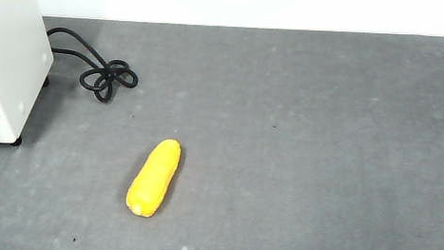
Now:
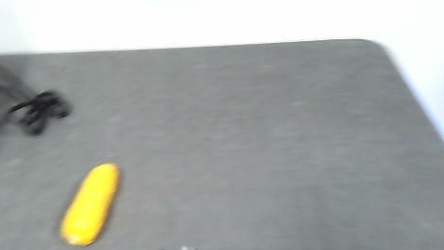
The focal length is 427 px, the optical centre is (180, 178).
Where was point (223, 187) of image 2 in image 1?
[289, 178]
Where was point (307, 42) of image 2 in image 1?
[390, 36]
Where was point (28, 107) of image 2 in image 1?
[99, 74]
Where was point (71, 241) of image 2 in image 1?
[133, 211]
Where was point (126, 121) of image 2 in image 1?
[195, 98]
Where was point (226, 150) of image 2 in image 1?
[295, 140]
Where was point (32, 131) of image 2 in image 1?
[101, 98]
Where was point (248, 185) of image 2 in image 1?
[315, 179]
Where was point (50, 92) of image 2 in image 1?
[121, 61]
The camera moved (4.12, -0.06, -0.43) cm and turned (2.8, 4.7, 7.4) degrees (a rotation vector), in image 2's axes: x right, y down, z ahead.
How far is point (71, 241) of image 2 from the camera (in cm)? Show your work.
In image 1: (133, 211)
Lens distortion: small
Corrected for the turn = (133, 211) rotated by (-2.8, -4.7, -7.4) degrees = (103, 241)
Parallax in x = 103 - 71 = 32 px
Pixels from centre = 103 - 180 = -77 px
Depth = (focal length · move right - pixels from centre · move ahead) / parallax = (427 · 4.12 - (-77) · (-0.43)) / 32 = (1759.24 - 33.11) / 32 = 1726.13 / 32 = 53.9 cm
